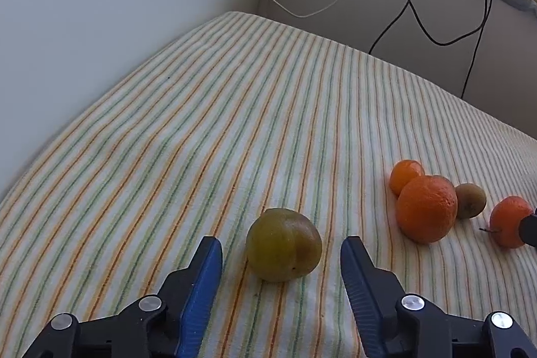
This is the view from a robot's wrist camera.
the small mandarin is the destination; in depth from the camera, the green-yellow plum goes farther
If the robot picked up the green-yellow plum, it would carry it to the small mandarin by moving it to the right in the frame.
